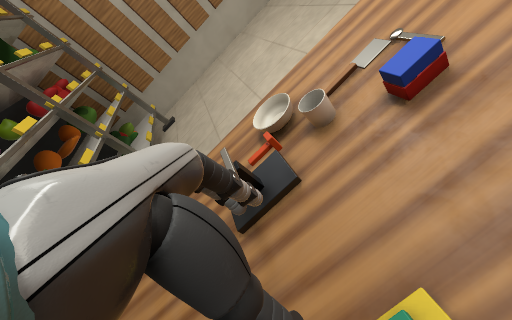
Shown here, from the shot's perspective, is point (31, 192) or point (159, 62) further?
point (159, 62)

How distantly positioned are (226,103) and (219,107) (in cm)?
13.0

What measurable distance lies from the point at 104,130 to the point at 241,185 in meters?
2.721

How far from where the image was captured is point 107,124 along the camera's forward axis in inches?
104.08

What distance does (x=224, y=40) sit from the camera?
443.0 centimetres

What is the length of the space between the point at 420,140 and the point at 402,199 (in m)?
0.096

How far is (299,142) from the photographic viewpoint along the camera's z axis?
1.755 feet

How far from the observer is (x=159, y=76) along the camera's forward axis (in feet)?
14.460

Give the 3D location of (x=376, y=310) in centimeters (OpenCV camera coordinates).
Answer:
(13.8, 17.3, 28.4)

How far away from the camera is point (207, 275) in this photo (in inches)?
3.22

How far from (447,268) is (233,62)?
12.664 ft

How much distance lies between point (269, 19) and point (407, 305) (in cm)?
414.9

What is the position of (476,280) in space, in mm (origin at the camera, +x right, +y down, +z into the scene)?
(218, 119, 244)

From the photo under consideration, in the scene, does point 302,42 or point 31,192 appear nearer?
point 31,192

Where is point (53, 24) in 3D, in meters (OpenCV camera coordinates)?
(-2.961, -1.981, 3.622)

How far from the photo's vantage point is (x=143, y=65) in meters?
4.247

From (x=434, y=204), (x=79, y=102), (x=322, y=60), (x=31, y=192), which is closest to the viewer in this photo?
(x=31, y=192)

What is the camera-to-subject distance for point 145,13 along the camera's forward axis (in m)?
3.886

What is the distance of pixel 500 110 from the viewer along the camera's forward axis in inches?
12.31

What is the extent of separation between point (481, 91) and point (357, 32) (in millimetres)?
362

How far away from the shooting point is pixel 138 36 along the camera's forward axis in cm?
400.8

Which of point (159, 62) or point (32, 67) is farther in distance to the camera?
point (159, 62)

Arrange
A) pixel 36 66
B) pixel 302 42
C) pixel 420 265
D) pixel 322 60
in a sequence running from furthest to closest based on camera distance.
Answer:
1. pixel 36 66
2. pixel 302 42
3. pixel 322 60
4. pixel 420 265
